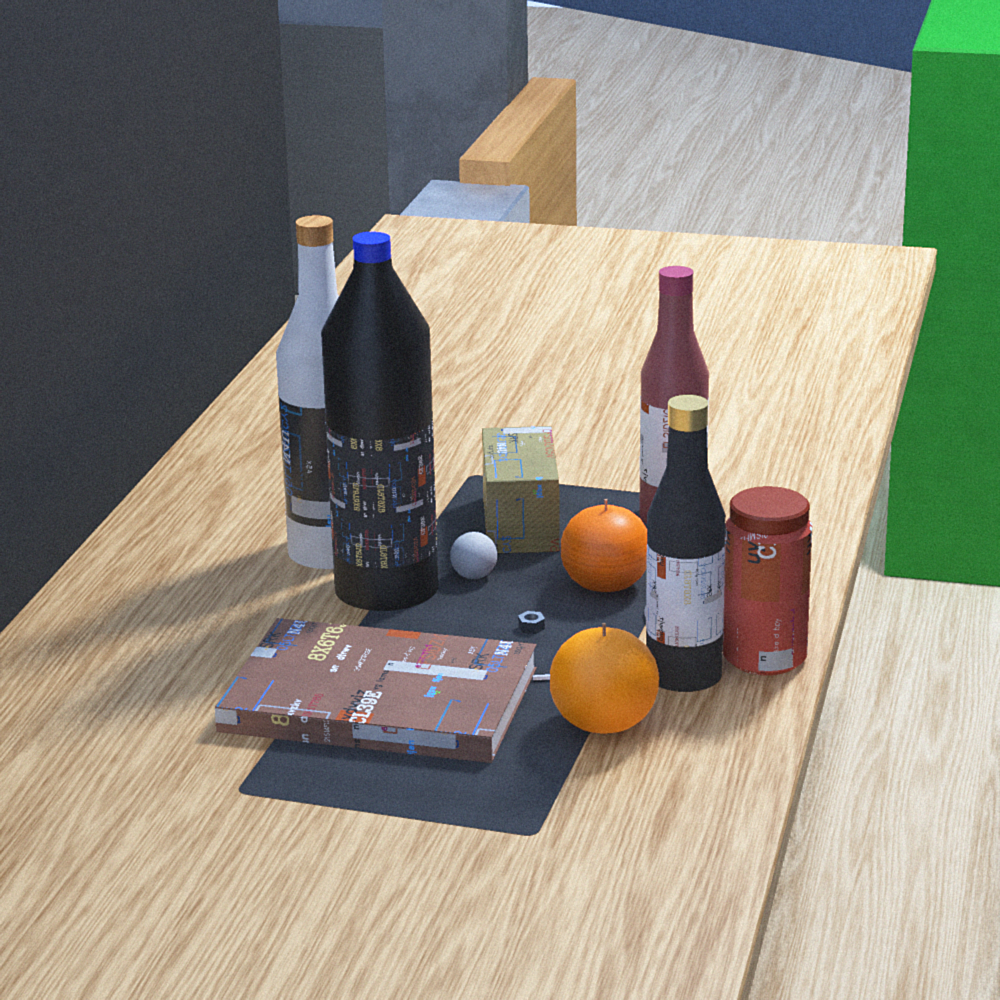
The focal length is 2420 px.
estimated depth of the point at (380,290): 1.92 meters
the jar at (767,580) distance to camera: 1.86 meters
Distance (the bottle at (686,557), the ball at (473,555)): 0.26 meters
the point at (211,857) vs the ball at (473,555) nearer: The point at (211,857)
